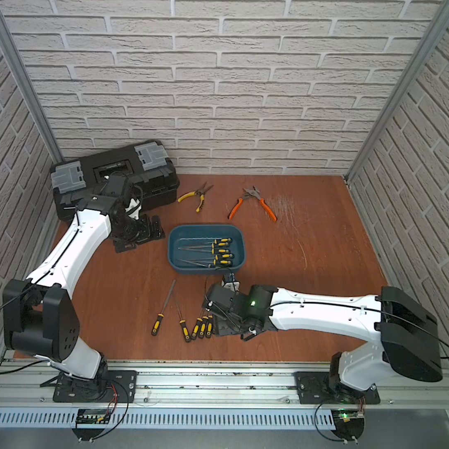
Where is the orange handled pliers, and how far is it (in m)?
(248, 194), 1.163 m
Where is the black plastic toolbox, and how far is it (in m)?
(75, 181), 0.961 m
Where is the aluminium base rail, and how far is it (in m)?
(184, 397), 0.746 m
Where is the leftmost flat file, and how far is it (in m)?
(156, 327), 0.840 m
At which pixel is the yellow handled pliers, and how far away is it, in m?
(202, 190), 1.173 m
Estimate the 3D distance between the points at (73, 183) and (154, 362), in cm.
58.8
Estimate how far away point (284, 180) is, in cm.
122.8
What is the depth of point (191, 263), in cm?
96.7
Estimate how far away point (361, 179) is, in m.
1.217
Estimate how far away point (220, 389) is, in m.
0.770
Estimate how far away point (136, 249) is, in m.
0.847
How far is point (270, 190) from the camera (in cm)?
118.6
